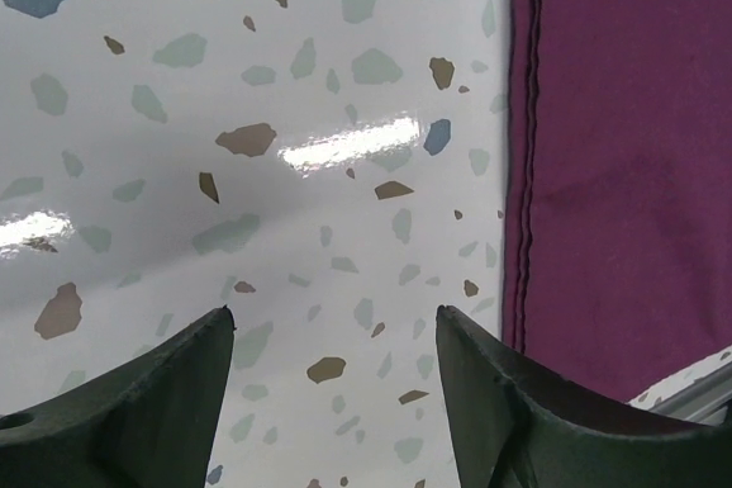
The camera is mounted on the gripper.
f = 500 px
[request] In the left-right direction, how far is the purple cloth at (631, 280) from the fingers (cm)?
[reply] Estimate: 17.5 centimeters right.
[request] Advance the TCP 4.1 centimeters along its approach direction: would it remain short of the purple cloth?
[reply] yes
